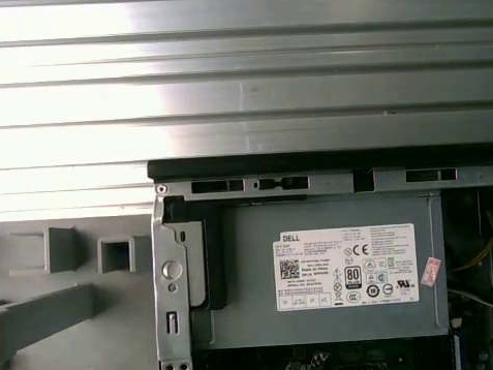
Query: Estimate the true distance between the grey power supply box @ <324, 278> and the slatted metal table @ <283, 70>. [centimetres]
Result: They're about 23.7 cm apart.
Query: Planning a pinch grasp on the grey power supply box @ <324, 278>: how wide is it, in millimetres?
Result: Maybe 78 mm.
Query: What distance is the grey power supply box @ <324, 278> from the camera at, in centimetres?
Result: Roughly 22.1 cm from the viewpoint.
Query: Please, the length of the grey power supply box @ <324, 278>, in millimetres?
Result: Estimated 119 mm.
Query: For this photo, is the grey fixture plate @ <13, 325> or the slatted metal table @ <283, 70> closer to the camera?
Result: the grey fixture plate
